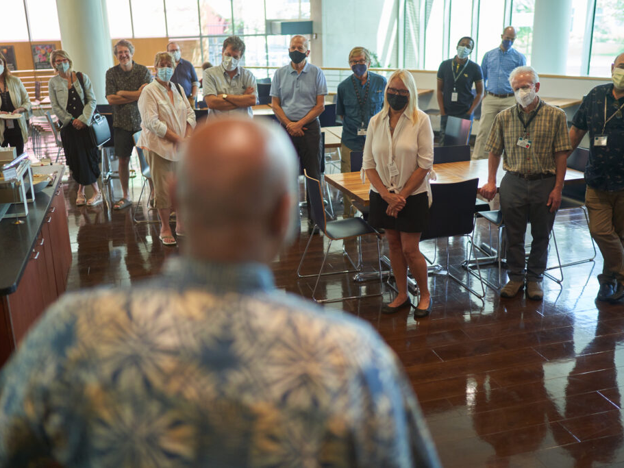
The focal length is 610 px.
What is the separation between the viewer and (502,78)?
7.96 m

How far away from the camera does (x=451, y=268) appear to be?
5.12 m

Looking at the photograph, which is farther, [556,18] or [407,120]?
[556,18]

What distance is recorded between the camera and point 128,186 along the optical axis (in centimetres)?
737

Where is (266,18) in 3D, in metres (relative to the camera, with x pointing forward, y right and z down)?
(17.34, -1.32, -6.19)

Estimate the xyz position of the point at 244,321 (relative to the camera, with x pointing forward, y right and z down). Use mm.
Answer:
(770, -86, 112)

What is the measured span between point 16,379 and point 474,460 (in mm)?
2413

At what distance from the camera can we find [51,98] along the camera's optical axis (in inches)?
254

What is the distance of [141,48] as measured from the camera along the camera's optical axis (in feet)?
61.4

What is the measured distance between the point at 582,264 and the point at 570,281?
1.45ft

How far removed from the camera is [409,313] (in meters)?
4.30

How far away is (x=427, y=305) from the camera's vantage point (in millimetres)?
4213

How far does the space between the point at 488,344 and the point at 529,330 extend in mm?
369

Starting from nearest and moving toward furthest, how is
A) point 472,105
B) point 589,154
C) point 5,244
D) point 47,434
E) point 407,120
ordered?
point 47,434 → point 5,244 → point 407,120 → point 589,154 → point 472,105

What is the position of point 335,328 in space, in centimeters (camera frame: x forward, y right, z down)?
(79, 3, 12)

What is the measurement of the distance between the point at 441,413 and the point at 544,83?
7359mm

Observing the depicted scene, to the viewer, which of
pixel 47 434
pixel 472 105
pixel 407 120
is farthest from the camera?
pixel 472 105

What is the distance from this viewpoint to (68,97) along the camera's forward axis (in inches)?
249

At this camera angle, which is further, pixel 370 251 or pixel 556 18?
pixel 556 18

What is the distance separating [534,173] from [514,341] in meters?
1.18

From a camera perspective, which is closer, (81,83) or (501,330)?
(501,330)

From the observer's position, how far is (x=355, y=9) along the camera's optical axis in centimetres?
1454

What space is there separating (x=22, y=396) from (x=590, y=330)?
12.8ft
